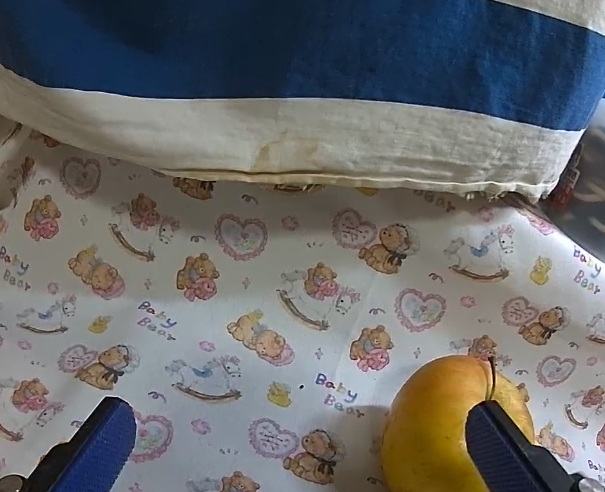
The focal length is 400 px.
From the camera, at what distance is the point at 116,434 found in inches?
3.65

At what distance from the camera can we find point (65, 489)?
0.062 m

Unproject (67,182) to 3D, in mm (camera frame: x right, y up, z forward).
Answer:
(-174, 52, 255)

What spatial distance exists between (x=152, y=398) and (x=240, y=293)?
3.89 inches

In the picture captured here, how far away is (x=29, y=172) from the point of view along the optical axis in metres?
0.255

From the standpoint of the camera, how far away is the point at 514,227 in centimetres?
23.0

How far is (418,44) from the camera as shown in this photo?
0.554ft

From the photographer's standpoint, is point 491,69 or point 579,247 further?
point 579,247

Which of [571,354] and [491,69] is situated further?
[571,354]

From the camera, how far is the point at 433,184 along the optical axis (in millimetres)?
196

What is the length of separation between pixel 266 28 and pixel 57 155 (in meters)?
0.189

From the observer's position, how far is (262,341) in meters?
0.265

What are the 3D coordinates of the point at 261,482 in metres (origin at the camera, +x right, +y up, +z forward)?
(-0.020, -0.118, 0.173)

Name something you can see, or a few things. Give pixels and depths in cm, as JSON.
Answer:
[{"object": "striped cloth", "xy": [287, 50], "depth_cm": 17.0}, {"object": "apple", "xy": [435, 456], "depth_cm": 15.5}]

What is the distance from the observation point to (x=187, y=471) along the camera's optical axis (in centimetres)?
16.6

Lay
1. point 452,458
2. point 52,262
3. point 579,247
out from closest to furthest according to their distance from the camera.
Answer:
1. point 452,458
2. point 579,247
3. point 52,262

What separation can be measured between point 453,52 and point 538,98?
0.053 metres

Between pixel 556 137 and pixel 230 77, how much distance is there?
17.8 centimetres
